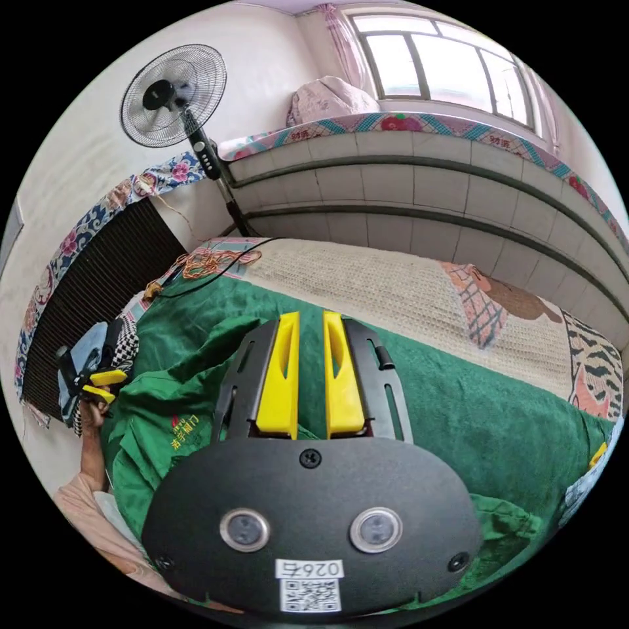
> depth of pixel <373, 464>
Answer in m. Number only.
0.042
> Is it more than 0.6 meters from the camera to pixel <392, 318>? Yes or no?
No.
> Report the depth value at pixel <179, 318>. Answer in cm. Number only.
53.5
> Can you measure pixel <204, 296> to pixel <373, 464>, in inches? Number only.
25.6
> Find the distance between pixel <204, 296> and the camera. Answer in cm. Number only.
54.8
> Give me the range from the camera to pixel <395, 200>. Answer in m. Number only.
0.786
